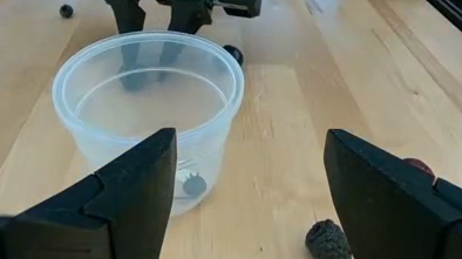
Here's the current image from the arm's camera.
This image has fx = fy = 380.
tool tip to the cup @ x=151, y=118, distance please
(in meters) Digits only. 0.177
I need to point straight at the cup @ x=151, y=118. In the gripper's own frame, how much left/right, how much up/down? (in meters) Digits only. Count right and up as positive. [-0.060, -0.065]
